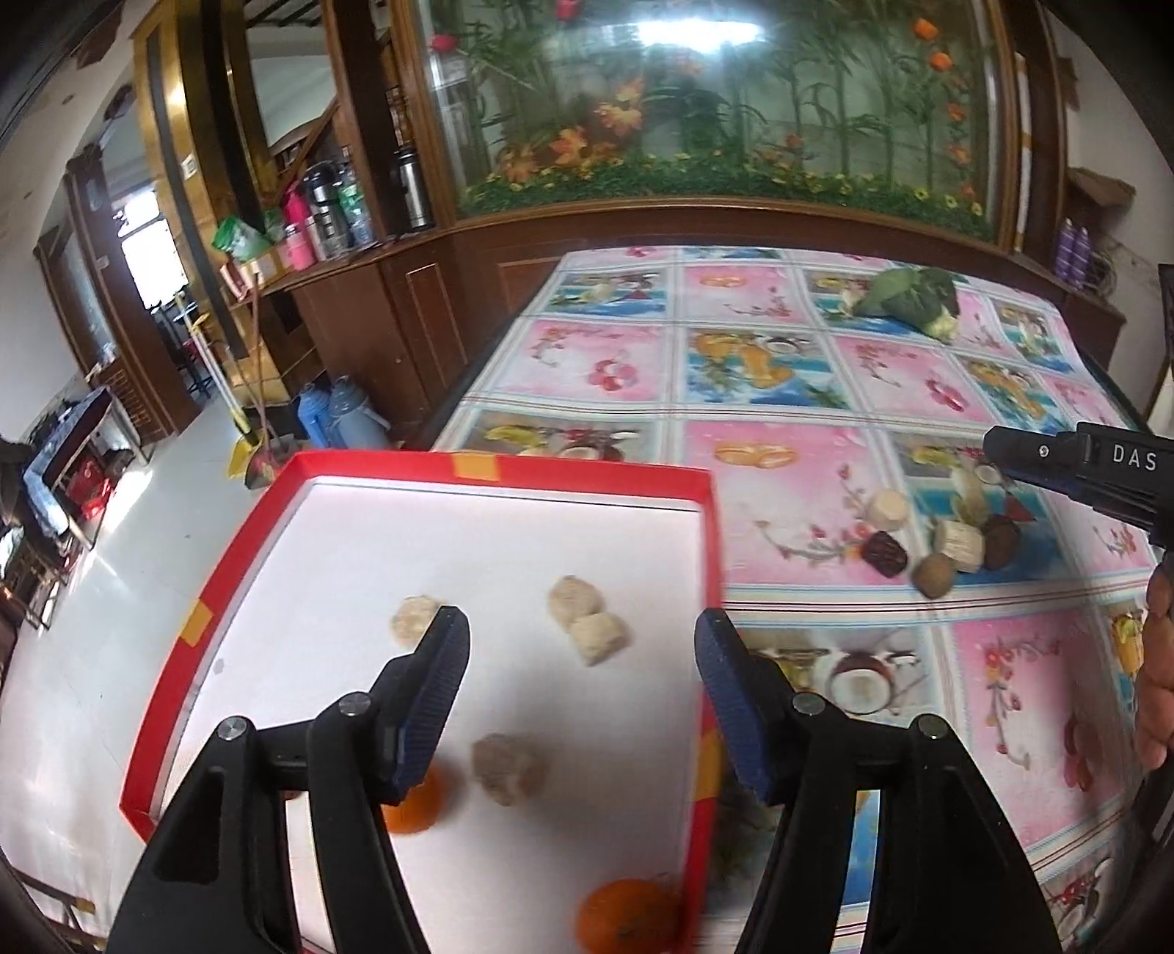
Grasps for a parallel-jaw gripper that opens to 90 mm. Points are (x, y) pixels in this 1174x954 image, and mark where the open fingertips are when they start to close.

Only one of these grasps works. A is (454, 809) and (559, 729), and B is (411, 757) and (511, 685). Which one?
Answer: A

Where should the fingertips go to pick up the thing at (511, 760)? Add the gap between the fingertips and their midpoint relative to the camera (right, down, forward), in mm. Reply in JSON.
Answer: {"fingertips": [[457, 783], [564, 760]], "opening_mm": 42, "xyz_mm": [-27, 102, 144]}

